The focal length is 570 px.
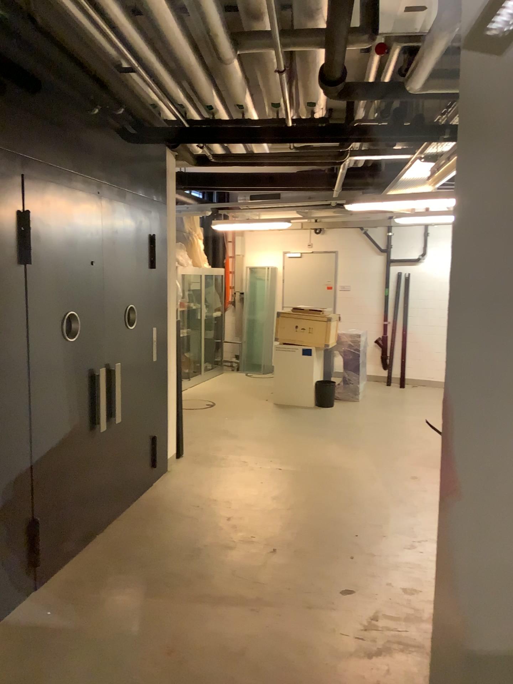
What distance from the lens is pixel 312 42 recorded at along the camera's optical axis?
8.83 feet

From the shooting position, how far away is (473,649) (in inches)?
30.4

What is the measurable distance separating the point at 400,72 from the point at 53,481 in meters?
2.99

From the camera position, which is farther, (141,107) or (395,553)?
(395,553)

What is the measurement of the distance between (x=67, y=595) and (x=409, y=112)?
3111mm

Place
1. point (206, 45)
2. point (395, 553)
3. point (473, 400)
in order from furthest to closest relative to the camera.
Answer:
point (395, 553) → point (206, 45) → point (473, 400)

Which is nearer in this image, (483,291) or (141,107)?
(483,291)

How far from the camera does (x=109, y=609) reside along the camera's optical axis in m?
3.17

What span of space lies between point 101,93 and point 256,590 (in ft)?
9.20

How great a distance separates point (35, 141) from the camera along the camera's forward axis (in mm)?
2365

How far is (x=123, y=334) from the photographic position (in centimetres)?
455

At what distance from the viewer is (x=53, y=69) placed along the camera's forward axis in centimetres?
236

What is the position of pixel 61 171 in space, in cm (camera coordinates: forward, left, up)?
(237, 81, 68)

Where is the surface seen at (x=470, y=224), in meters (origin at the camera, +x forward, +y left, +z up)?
(0.83, -0.31, 0.16)

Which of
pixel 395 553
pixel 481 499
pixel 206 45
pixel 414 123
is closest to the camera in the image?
pixel 481 499

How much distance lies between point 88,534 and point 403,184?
3.17 m

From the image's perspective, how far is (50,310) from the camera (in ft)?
8.75

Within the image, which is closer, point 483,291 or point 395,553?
point 483,291

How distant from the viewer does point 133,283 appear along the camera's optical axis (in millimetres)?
4676

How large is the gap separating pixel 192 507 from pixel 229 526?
0.45m

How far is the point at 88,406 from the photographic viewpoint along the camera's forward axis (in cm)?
406

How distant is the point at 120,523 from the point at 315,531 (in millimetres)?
1446

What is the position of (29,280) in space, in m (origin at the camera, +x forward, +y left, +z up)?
(2.51, 1.00, 0.24)
